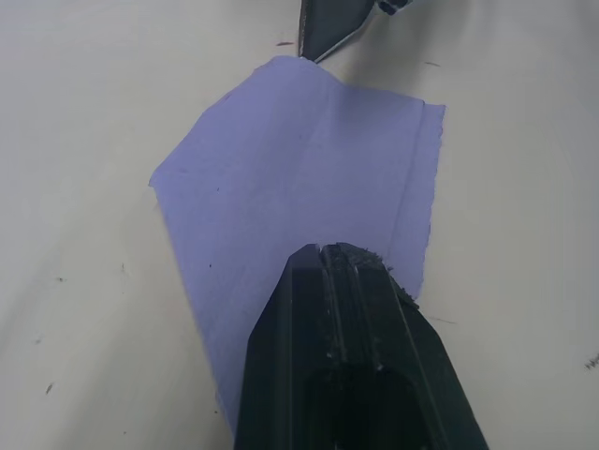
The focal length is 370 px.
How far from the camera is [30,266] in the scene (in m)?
0.116

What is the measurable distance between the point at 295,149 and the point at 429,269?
2.22 inches

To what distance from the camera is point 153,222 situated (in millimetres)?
113

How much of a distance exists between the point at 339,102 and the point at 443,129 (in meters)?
0.039

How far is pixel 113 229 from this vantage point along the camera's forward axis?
0.117m

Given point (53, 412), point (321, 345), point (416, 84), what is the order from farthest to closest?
1. point (416, 84)
2. point (53, 412)
3. point (321, 345)

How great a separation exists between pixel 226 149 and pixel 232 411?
77 millimetres

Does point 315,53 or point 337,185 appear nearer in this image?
point 337,185

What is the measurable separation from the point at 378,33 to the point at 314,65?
0.150ft

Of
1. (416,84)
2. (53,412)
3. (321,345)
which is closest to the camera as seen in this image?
(321,345)

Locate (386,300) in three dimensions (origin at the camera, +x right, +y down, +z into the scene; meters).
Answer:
(0.015, 0.013, 0.065)

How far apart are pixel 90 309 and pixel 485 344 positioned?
110mm

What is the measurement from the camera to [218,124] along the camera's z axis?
13.0 cm

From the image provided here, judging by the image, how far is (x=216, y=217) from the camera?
10.8cm

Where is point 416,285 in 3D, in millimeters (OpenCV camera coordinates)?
(32, 17, 102)

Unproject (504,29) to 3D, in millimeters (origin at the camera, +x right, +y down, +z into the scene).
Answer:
(98, -93, 174)

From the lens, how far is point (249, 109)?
13.3 centimetres

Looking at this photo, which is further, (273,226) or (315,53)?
(315,53)

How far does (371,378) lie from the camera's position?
5.5cm

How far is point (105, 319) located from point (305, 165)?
7.5 centimetres

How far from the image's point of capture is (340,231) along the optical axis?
0.350ft

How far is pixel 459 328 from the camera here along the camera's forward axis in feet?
0.322

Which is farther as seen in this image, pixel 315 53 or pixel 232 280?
pixel 315 53
